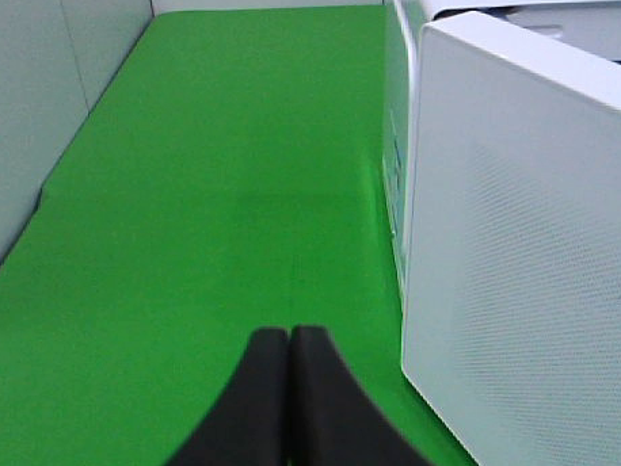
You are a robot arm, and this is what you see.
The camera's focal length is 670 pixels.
1. How far is the point at (476, 27) from me, looking through this camera? [inches] Digits only.
10.7
2. How far is the point at (153, 188) from me, looking through this camera? [inches] Digits only.
25.8
3. How far is the point at (468, 144) from me, looking through this camera? [inches] Digits only.
11.0
4. How far is the point at (152, 81) from me, looking through this camera? [inches] Digits only.
33.6
